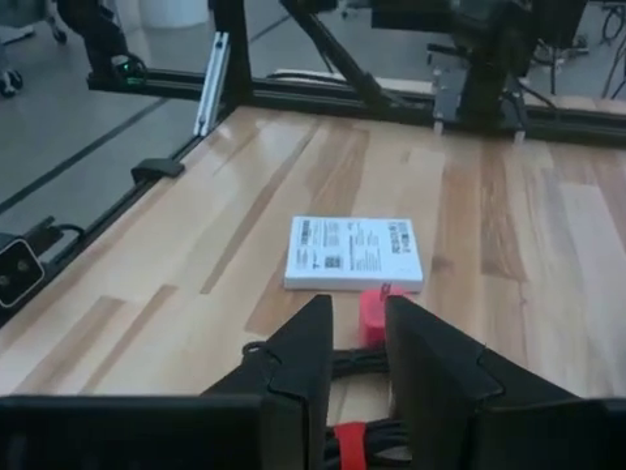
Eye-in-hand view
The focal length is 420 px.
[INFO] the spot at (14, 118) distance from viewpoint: 248.2 centimetres
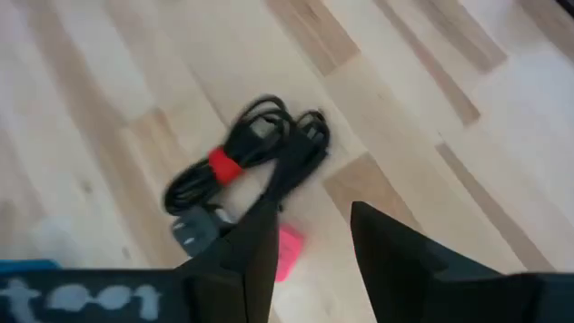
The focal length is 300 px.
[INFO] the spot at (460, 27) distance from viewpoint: 22.7 centimetres
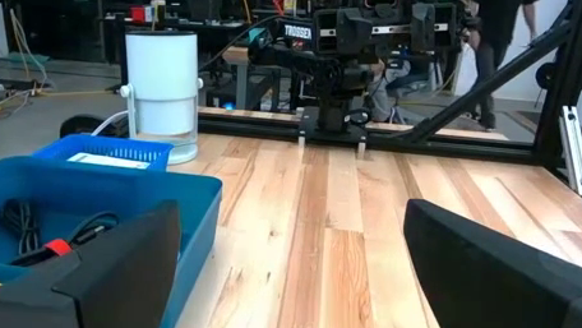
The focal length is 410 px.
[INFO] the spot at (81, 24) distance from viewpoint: 438.9 centimetres
